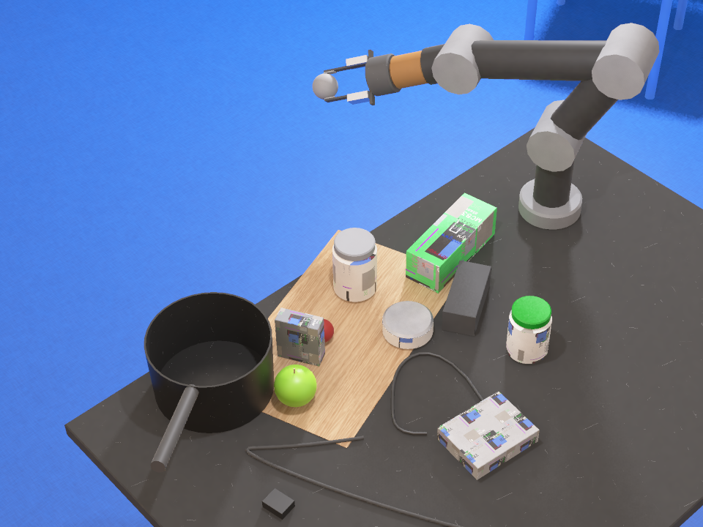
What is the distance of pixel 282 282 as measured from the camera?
3.359 meters

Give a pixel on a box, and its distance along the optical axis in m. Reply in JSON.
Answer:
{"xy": [488, 435], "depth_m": 2.017}

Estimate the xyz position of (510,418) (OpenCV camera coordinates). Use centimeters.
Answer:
(24.7, 24.0, 204.0)

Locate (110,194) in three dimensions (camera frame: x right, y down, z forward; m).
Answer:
(-0.660, -0.190, 3.607)

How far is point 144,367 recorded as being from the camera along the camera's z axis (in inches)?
124.43

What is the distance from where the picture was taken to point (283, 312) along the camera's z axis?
2.123 m

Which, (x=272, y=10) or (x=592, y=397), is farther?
(x=272, y=10)

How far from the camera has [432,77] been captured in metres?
2.331

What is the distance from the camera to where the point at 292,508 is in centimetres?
196.0

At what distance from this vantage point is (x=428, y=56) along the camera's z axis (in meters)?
2.323

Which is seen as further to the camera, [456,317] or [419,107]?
[419,107]

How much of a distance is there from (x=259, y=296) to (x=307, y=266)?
158 millimetres

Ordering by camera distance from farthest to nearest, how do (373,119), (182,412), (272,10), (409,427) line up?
(272,10)
(373,119)
(409,427)
(182,412)

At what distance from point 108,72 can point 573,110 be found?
2.134 metres

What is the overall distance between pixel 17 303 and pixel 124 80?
3.073 ft

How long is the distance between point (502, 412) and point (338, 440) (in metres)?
0.259

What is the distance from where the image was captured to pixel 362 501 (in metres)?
1.968

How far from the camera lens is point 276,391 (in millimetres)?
2074
